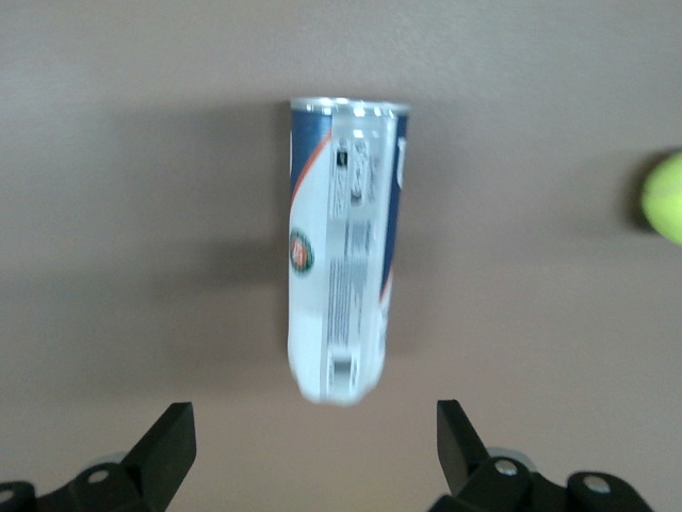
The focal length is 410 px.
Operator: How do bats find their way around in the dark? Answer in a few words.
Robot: By echolocation, using sound echoes
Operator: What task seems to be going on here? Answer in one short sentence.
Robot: The gripper seems to be getting ready to pick up the can.
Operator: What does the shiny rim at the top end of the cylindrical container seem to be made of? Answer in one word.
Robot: Metal
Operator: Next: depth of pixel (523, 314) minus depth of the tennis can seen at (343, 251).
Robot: Around 9.1 cm deeper.
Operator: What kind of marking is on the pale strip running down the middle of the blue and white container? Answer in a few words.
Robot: A barcode and small print
